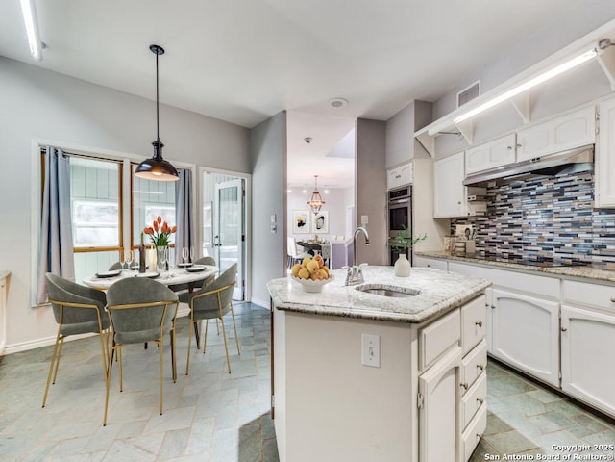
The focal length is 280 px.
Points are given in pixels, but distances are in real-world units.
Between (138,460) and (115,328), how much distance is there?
0.79 metres

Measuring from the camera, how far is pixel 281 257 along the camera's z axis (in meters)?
3.88

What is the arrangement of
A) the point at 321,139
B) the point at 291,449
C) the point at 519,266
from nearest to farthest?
the point at 291,449
the point at 519,266
the point at 321,139

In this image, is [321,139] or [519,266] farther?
[321,139]

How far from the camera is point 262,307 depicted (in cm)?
422

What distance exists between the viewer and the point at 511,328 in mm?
2234

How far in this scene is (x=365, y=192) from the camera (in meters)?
4.00

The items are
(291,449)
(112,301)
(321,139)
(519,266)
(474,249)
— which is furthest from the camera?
(321,139)

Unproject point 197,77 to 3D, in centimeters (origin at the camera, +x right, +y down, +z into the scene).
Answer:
(-121, -168, 303)

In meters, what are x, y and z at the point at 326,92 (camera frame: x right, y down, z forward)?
(0.23, -1.66, 3.33)

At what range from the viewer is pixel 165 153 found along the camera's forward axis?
3.71 metres

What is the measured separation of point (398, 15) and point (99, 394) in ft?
11.9

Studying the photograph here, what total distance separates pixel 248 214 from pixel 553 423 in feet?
13.2

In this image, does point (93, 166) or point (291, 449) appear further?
point (93, 166)

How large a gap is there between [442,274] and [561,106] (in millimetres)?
1678

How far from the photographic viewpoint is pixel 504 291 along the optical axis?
7.48 feet

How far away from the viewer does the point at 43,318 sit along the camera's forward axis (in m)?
2.89

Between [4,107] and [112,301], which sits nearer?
[112,301]

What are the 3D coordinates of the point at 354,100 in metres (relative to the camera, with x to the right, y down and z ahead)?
(0.59, -1.65, 3.50)

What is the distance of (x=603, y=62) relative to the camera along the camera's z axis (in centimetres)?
179

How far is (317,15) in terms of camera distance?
6.97 feet

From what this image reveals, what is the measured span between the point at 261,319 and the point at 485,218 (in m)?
2.98

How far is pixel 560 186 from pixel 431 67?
5.30ft
